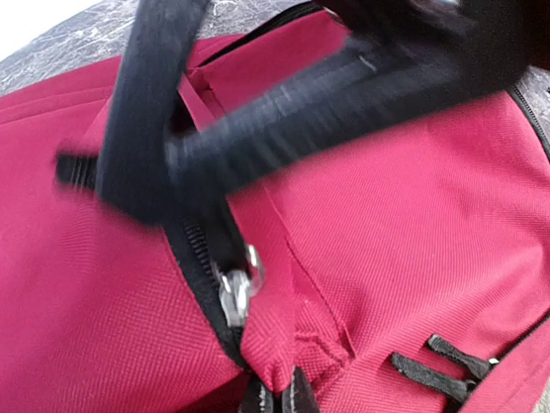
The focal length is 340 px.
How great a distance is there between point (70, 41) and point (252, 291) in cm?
43.1

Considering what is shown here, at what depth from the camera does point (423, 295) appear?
0.395ft

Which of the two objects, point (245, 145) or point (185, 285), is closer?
point (245, 145)

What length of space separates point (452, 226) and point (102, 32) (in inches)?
17.11

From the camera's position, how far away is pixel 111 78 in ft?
0.729

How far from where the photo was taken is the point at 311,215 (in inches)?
5.71

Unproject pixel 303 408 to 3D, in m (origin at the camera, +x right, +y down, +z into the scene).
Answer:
(0.007, 0.046, 0.068)

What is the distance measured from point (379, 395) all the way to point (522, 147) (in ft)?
0.508

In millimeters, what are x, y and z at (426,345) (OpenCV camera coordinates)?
(58, 53, 113)

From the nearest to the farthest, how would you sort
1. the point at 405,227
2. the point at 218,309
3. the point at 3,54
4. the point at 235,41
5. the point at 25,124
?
the point at 218,309, the point at 405,227, the point at 25,124, the point at 235,41, the point at 3,54

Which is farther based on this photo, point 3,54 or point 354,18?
point 3,54

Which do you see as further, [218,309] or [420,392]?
[420,392]

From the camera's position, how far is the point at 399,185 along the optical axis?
157mm

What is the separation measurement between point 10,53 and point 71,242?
0.412 metres

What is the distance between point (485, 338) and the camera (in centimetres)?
11.9

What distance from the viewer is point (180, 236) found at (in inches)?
3.49

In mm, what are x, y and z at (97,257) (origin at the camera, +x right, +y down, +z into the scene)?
(-67, 19, 116)

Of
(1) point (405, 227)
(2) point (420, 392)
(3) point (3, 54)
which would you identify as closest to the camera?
(2) point (420, 392)

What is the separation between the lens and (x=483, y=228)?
14.4 centimetres

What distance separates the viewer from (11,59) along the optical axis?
323 mm

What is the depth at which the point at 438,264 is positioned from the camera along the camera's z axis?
13.0 cm

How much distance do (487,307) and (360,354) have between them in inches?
2.57

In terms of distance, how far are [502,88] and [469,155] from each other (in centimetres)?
14.3
